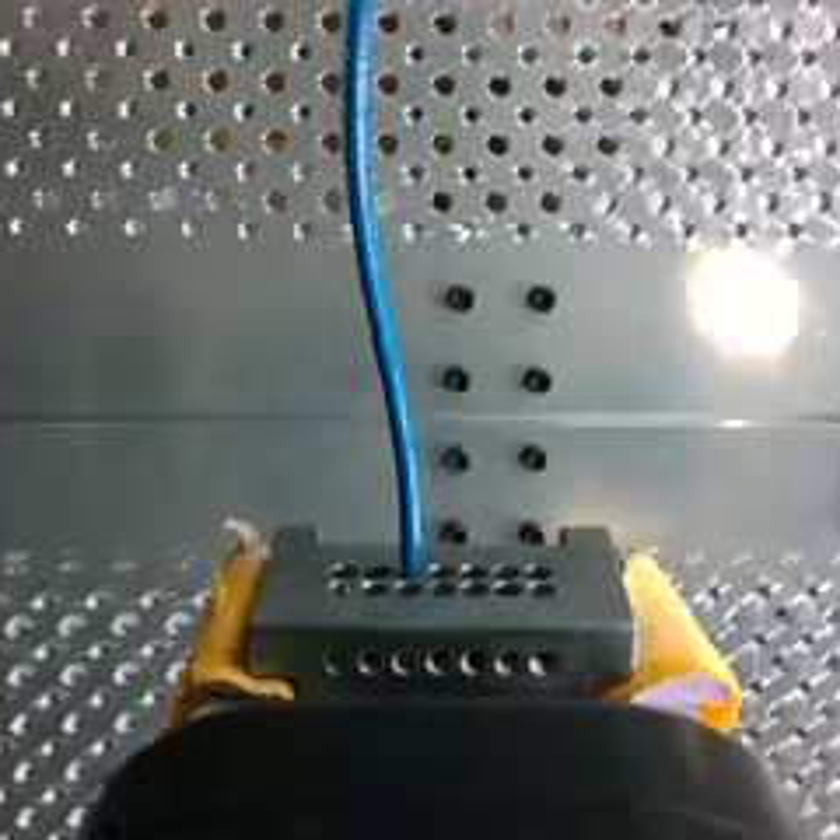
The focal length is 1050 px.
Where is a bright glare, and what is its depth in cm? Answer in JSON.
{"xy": [743, 288], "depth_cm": 39.4}
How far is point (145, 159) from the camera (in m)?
0.37
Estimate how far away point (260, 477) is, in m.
0.40
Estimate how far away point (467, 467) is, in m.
0.40
